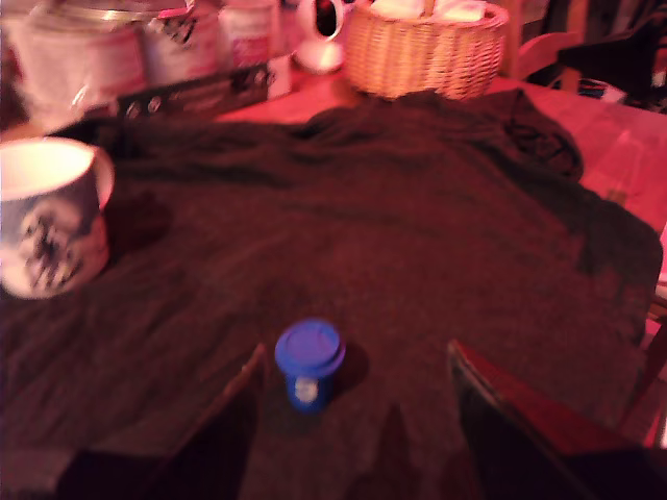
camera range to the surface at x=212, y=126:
19.4 inches.
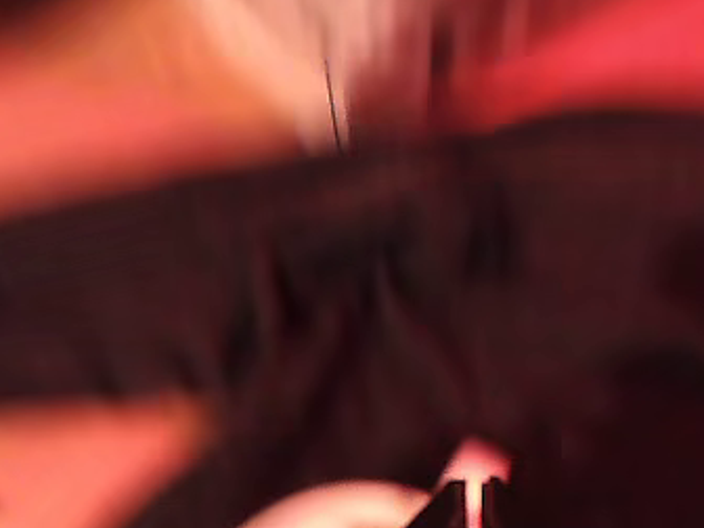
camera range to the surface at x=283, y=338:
12.0 inches.
